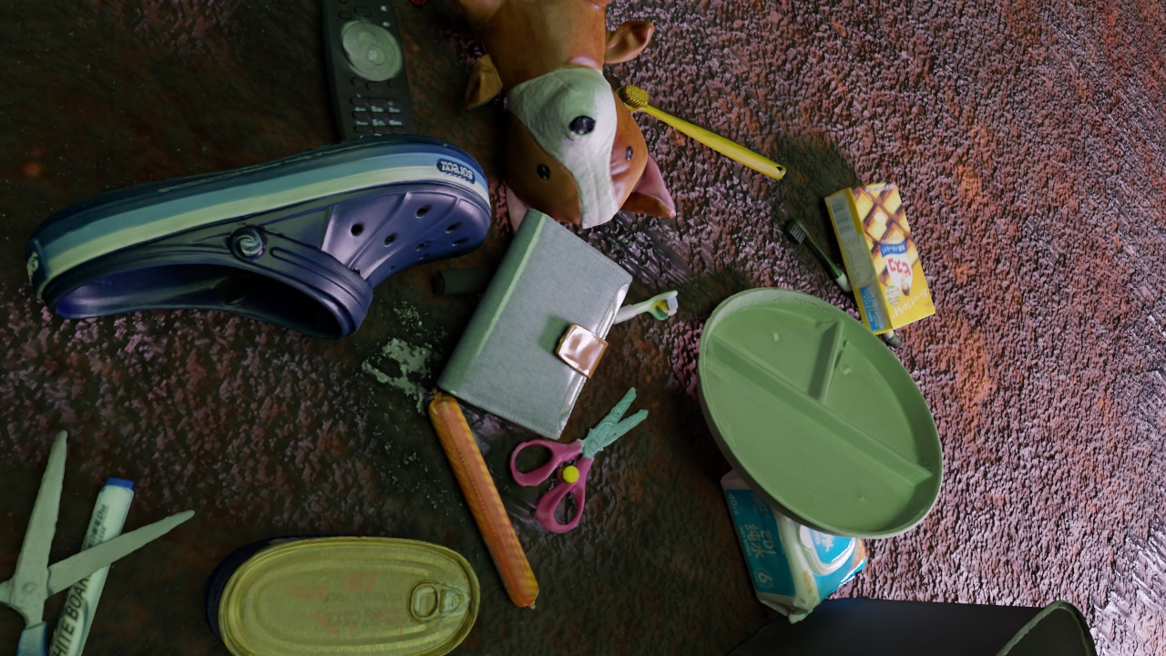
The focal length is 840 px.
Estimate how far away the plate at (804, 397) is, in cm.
67.9
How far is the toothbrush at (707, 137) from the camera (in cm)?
71.3
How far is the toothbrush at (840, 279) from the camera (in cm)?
79.9
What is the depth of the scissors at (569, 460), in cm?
60.7
